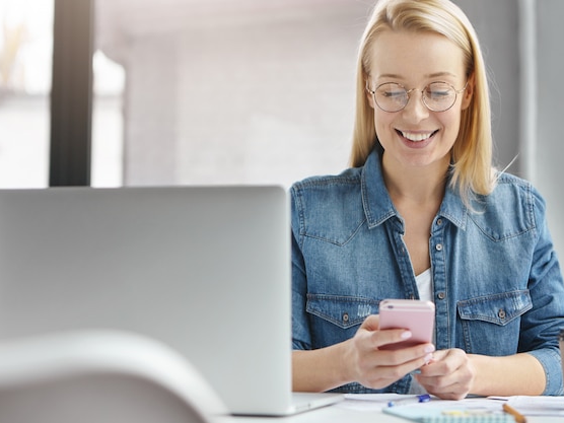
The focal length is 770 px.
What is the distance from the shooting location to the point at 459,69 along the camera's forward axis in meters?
1.71

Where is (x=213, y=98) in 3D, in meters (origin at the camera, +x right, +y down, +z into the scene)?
(-0.28, -0.47, 3.20)

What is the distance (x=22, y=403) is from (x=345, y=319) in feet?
4.27

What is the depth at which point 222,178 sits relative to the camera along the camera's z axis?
3.19 meters

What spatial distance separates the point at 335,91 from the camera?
10.2 ft

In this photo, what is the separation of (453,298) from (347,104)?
1.56 meters

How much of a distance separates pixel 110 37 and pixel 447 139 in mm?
1968

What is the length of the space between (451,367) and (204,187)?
505 millimetres

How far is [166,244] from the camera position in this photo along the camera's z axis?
3.35 ft

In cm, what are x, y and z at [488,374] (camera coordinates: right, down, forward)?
(37, 29, 136)

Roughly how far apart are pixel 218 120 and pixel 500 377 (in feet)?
6.71

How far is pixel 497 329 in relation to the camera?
1677 mm

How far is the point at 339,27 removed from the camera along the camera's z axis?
123 inches

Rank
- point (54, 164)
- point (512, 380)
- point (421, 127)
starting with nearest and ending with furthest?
1. point (512, 380)
2. point (421, 127)
3. point (54, 164)

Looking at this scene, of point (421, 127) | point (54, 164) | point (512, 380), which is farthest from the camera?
point (54, 164)

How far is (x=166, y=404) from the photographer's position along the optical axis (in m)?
0.45

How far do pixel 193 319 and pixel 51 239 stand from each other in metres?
0.23

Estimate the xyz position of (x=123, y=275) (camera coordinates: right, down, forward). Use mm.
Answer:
(-211, 85, 1028)

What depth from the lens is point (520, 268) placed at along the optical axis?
1.69m

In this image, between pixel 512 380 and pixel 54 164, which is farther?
pixel 54 164

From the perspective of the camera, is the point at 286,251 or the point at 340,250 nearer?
the point at 286,251

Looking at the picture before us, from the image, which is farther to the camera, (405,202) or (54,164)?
(54,164)

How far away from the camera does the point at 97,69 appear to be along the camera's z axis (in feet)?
10.5
